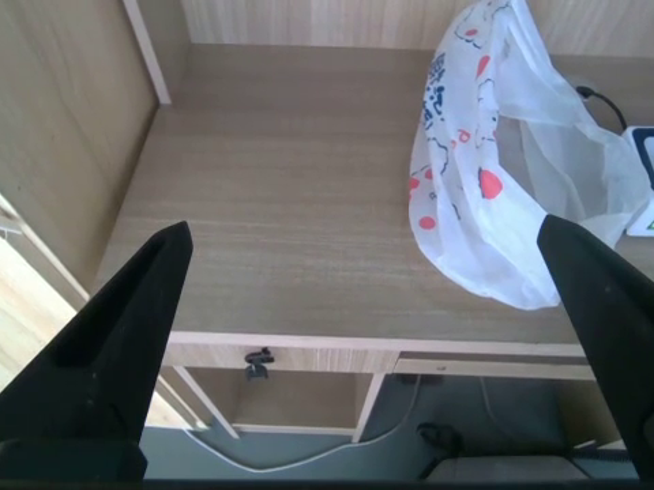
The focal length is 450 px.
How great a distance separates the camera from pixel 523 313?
1.477 ft

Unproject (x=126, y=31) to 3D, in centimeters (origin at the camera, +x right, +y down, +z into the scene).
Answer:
(-23.3, -24.7, 52.0)

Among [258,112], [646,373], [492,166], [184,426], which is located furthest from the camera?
[184,426]

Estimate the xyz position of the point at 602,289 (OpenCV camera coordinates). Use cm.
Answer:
(6.0, 1.0, 9.8)

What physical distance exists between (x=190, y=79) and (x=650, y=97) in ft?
2.188

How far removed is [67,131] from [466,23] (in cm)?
45.2

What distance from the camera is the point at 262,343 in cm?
43.9

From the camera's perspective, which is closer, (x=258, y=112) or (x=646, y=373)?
(x=646, y=373)

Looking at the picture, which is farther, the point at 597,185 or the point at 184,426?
the point at 184,426

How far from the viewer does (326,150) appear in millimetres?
570

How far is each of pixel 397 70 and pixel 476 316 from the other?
0.403m

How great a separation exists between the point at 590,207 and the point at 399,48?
1.222 ft

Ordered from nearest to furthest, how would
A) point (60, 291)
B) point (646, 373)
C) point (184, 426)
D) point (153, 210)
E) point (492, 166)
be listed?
point (646, 373) < point (492, 166) < point (60, 291) < point (153, 210) < point (184, 426)

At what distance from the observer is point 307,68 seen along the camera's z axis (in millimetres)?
667

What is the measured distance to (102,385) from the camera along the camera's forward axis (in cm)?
8.0

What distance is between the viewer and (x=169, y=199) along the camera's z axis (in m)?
0.516

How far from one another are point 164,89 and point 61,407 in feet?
1.953

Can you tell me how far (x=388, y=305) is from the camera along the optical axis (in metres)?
0.448

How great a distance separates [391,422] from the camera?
3.533ft

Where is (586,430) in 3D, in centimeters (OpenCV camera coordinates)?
(58.4, 41.9, 100.6)

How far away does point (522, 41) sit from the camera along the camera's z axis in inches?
21.93

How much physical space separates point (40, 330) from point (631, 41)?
3.017 ft

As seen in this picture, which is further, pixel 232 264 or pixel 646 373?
pixel 232 264
